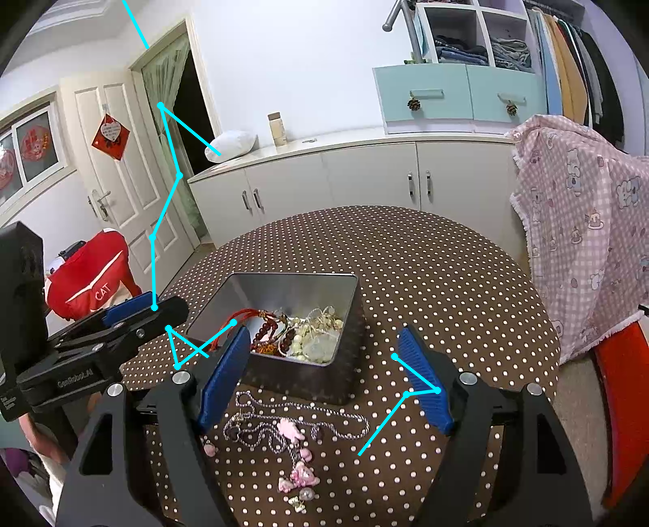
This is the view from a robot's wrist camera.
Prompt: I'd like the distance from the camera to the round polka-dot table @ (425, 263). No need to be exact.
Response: It's 310 mm away.

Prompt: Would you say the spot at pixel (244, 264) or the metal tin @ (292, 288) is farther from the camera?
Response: The spot at pixel (244, 264), by depth.

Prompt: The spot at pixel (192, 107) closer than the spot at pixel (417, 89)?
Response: nope

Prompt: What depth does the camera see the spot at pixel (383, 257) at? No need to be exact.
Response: It's about 341 mm away.

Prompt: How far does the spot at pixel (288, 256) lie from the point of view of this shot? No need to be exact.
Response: About 398 mm from the camera.

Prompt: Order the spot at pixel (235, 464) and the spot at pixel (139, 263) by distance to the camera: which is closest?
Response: I'd say the spot at pixel (235, 464).

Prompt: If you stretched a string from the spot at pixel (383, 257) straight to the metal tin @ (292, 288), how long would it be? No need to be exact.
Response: About 151 mm.

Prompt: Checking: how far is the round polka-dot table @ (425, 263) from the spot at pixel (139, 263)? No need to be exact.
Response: They're about 1983 mm apart.

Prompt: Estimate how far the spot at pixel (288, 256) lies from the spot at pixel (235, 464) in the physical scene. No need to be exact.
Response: That's roughly 307 mm.

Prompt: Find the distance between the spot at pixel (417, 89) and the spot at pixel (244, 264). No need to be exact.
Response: Roughly 883 mm.

